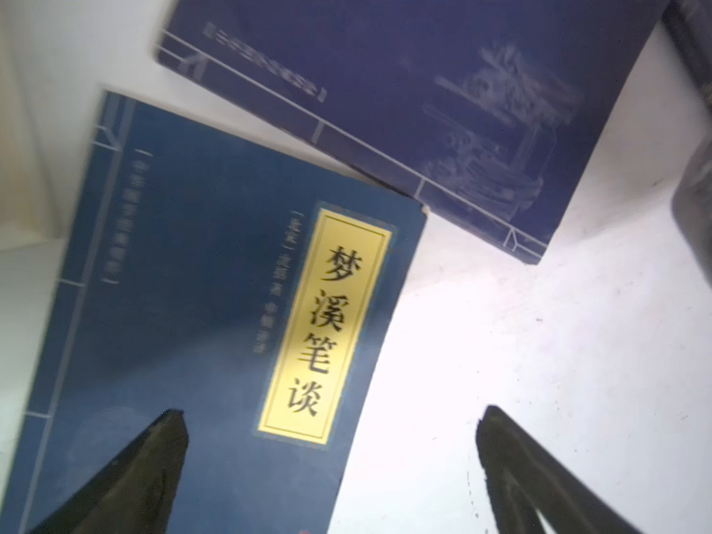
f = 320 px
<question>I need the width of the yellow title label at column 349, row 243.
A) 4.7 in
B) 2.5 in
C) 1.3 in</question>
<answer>C</answer>
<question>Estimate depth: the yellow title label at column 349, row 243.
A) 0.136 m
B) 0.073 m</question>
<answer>A</answer>
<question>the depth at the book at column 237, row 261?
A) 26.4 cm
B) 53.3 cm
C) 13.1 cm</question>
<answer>C</answer>
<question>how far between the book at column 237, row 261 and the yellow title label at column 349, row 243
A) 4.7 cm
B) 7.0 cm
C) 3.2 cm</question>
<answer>A</answer>
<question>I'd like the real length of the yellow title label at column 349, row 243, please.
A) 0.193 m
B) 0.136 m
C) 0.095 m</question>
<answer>C</answer>
